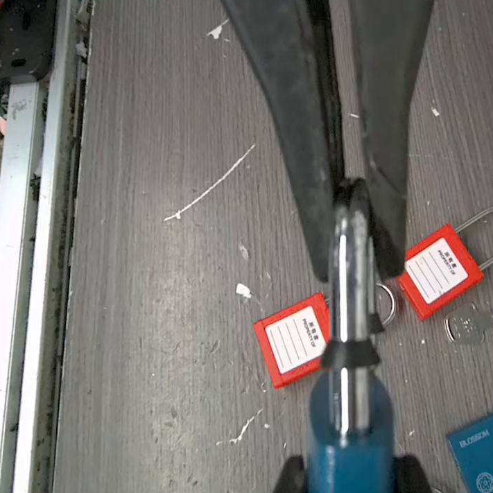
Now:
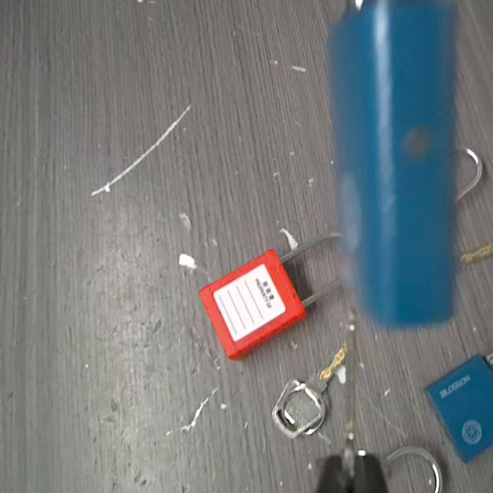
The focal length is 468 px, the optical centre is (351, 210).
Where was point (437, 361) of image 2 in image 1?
[460, 411]
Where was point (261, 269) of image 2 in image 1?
[308, 310]
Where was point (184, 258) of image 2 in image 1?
[240, 288]
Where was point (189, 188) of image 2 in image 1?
[249, 222]
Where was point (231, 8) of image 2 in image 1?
hidden
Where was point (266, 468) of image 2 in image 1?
hidden
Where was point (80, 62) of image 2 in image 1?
[161, 93]
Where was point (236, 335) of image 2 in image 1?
[282, 368]
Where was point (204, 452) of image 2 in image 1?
[248, 464]
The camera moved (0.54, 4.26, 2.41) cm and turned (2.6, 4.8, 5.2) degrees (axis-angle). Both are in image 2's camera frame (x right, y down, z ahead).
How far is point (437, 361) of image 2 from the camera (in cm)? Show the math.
Match in image 1: (460, 411)
Lens distortion: small, but non-square pixels can throw off triangulation
Depth ~ 25.7 cm
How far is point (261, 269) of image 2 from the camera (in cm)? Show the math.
Match in image 1: (308, 310)
Lens distortion: small, but non-square pixels can throw off triangulation
Depth ~ 25.1 cm
